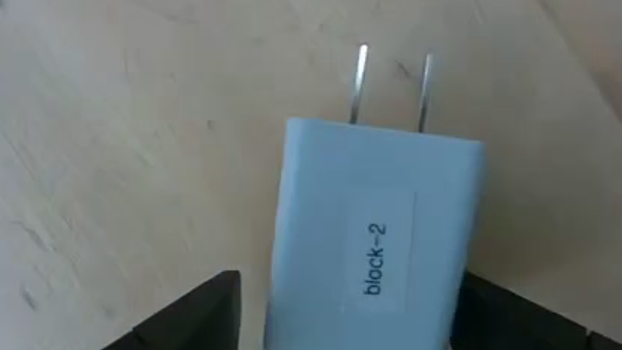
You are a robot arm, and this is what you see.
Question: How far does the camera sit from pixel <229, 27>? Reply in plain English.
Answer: 10.4 cm or so.

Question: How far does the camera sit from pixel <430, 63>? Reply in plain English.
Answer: 10.0 cm or so.

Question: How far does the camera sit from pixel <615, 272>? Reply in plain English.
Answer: 9.8 cm or so.

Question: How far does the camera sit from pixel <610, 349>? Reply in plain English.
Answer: 6.8 cm or so.

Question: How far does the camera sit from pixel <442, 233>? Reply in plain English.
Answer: 7.5 cm or so.

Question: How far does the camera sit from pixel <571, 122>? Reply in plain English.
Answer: 9.7 cm or so.

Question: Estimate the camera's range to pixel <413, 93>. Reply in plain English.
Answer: About 10.0 cm.

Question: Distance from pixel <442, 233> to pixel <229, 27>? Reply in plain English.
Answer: 6.2 cm

